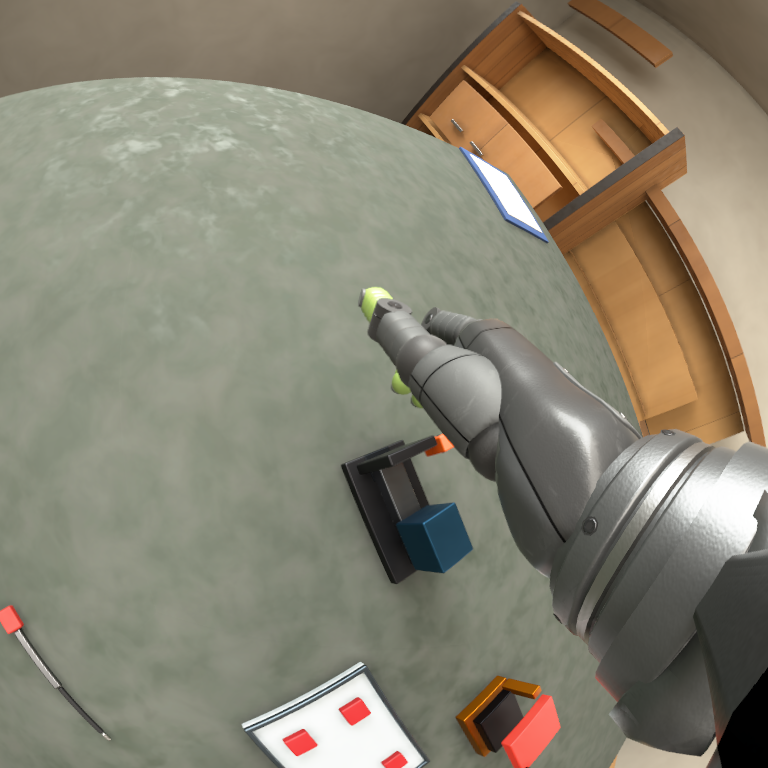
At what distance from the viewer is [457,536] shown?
0.292m

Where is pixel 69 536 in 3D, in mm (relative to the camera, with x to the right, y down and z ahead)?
(-256, 124, 168)

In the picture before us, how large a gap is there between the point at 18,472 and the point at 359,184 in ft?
2.069

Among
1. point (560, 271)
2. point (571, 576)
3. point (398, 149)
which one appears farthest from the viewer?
point (560, 271)

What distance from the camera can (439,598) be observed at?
0.334m

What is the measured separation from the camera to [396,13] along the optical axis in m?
1.266

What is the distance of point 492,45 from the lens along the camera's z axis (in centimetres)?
118.4

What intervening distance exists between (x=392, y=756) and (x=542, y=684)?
31.4 centimetres

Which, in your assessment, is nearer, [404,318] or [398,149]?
[404,318]

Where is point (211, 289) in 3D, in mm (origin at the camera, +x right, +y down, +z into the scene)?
(-184, -101, 318)

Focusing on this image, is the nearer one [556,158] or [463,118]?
[556,158]

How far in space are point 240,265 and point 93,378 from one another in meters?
0.205

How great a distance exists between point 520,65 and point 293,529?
2627 mm

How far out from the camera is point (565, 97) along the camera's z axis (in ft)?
4.203

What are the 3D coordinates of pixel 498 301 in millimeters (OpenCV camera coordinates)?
(229, -165, 634)

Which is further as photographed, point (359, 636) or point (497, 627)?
point (497, 627)

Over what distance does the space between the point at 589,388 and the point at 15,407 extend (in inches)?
41.41

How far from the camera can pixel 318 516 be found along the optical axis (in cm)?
30.1

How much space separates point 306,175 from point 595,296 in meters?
1.746

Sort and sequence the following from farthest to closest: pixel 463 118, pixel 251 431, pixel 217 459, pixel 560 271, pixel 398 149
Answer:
pixel 463 118
pixel 560 271
pixel 398 149
pixel 251 431
pixel 217 459

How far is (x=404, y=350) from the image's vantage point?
0.125 metres

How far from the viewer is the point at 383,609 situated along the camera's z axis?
0.296 m

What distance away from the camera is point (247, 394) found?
306 mm
